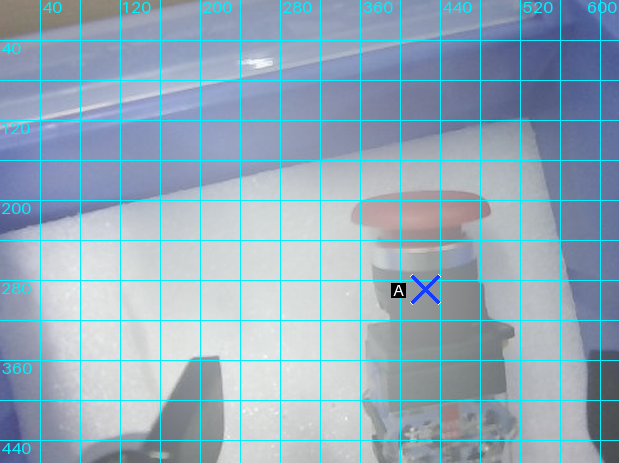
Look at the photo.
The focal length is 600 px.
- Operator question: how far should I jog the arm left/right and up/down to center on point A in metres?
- Right: 0.007 meters, up: 0.022 meters.
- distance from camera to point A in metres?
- About 0.158 meters.
